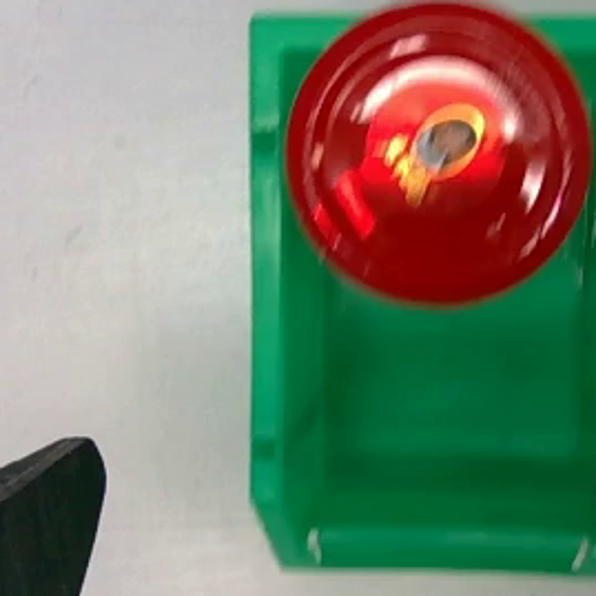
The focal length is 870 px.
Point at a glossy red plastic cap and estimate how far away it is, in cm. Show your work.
Location: (437, 136)
Endpoints: (286, 153), (590, 153)
Size in the image = 590 - 286 = 304 px
Physical size: about 6.4 cm
Distance from the camera = focal length * physical size / size in the image = 870 * 6.4 / 304 = 18.3 cm
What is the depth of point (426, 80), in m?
0.18
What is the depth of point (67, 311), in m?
0.33
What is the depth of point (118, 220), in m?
0.33
